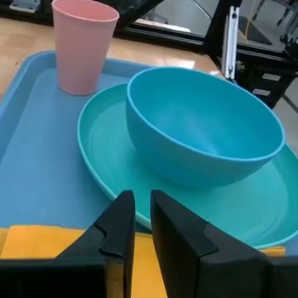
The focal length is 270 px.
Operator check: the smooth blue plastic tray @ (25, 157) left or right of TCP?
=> left
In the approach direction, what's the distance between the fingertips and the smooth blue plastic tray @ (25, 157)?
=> about 0.164 m
